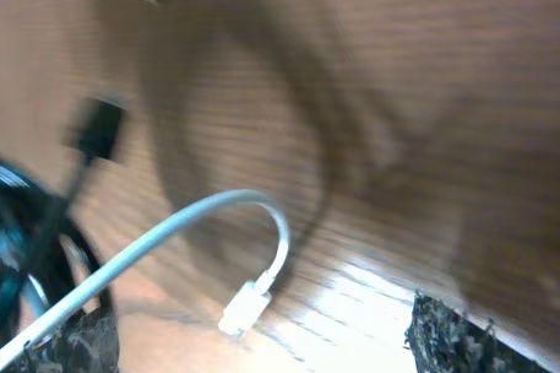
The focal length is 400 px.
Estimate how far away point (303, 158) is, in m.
0.138
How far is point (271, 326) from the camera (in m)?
0.149
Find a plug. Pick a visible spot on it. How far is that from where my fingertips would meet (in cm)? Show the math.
Where the fingertips would meet: pixel (251, 348), depth ≈ 9.5 cm
Plug: pixel (246, 307), depth ≈ 15.7 cm
Ahead = object depth - fingertip depth = 15.7 - 9.5 = 6.2 cm
Right of the fingertips ≈ -0.2 cm
Down from the fingertips ≈ 0.7 cm
Distance = √(ahead² + right² + down²) = √(6.2² + (-0.2)² + 0.7²) = 6.2 cm
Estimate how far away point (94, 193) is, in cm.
23.7
